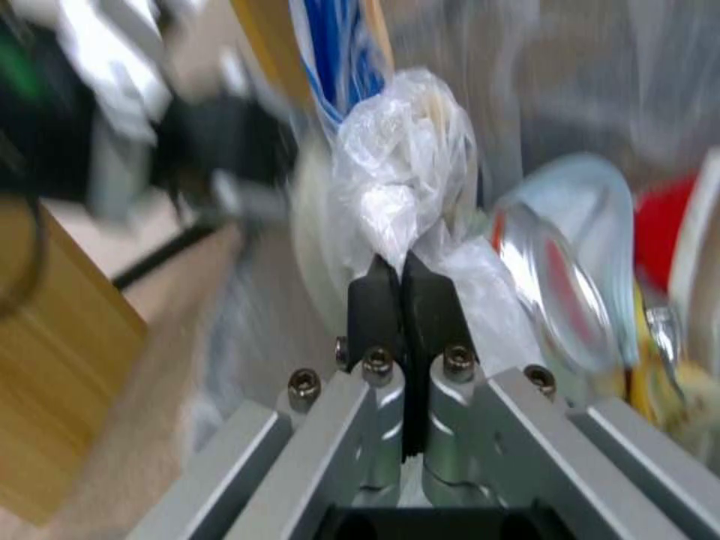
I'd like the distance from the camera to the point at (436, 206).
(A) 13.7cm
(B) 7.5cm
A
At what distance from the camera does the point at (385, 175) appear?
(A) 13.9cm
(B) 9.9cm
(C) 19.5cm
A
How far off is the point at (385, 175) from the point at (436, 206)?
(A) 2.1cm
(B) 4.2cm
A
